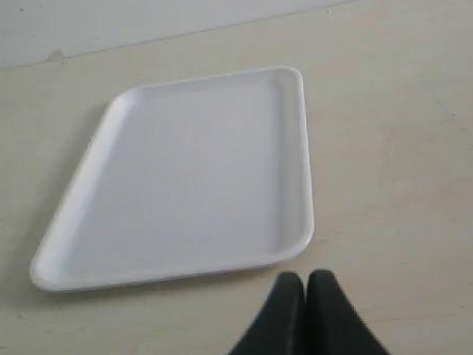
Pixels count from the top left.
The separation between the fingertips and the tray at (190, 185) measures 30 cm.
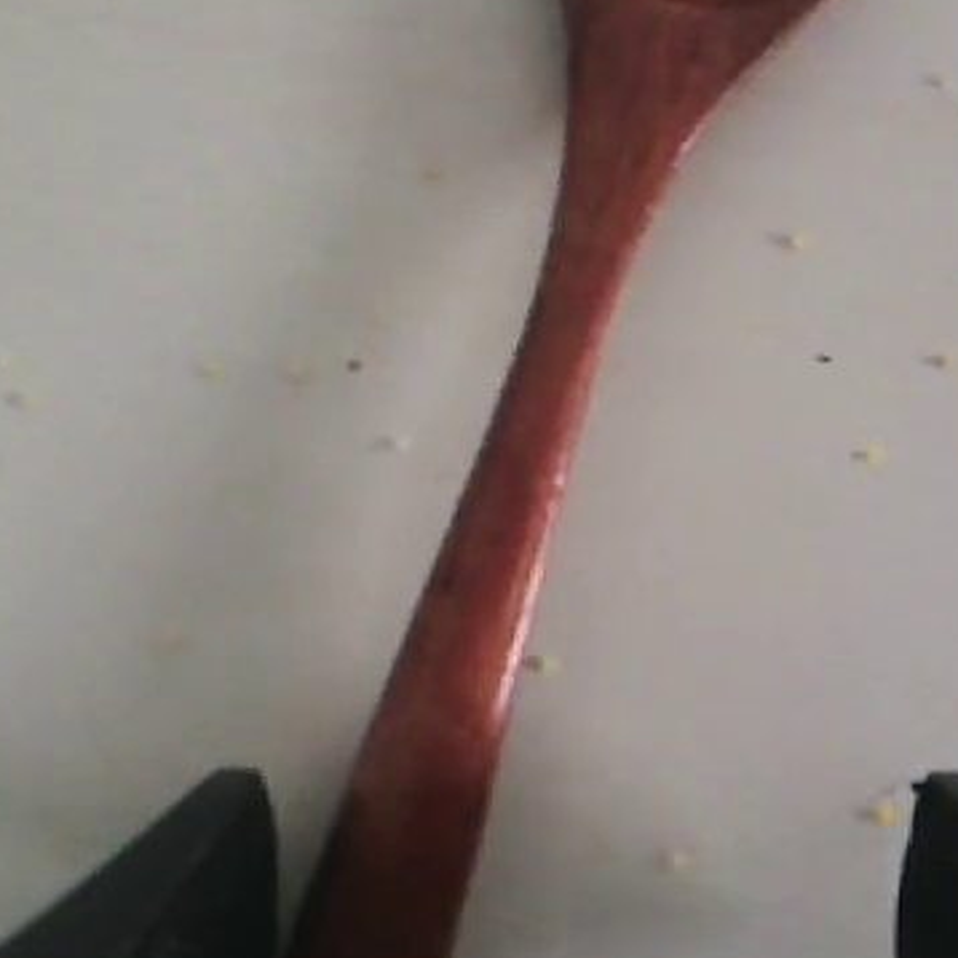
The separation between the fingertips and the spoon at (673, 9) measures 9 cm.
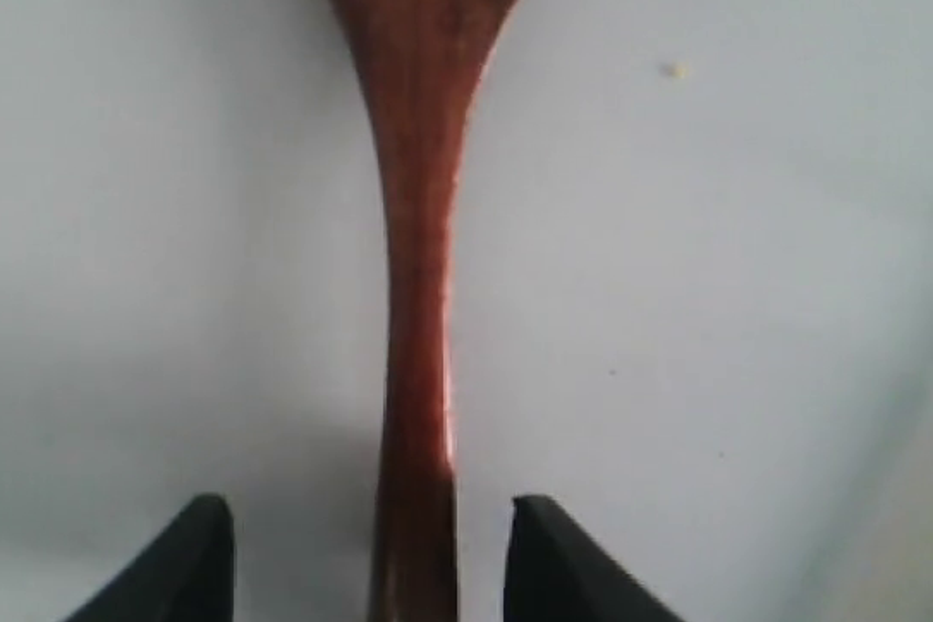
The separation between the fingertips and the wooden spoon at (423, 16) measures 7 cm.
